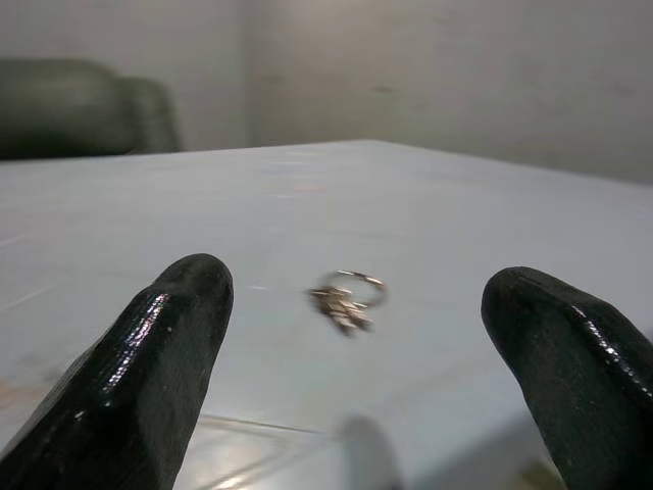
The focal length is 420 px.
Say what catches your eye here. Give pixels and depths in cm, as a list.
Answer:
- keys [345,300]: 26.0 cm

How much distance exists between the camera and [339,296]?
0.866 feet

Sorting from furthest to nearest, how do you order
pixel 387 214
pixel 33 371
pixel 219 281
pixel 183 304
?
pixel 387 214, pixel 33 371, pixel 219 281, pixel 183 304

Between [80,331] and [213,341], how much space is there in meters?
0.18

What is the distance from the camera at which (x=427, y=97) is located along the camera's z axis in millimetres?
998

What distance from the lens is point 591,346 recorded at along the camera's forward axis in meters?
0.07

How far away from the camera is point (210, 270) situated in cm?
9.4

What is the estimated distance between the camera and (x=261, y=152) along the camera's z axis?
81.5 centimetres

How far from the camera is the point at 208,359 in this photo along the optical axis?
3.40 inches

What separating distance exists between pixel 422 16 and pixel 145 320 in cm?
107.0

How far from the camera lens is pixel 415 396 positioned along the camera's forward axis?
0.599ft

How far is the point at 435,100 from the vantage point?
980 millimetres

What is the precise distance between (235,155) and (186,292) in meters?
0.74

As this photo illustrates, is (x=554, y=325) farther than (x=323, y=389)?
No

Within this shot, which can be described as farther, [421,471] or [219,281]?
[421,471]

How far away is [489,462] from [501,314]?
10.5 centimetres

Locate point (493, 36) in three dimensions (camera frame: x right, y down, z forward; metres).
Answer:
(0.336, -0.425, 0.854)

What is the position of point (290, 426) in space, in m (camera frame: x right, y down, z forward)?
(-0.017, 0.075, 0.165)
